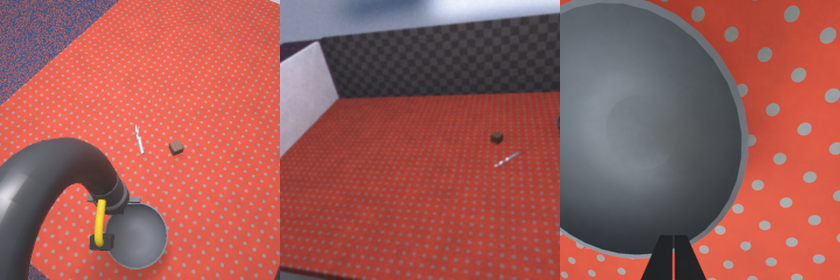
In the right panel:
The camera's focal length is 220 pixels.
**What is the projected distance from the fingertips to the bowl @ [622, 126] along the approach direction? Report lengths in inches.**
3.0 inches.

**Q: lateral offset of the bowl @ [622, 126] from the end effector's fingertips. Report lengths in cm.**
Left: 3.8 centimeters.

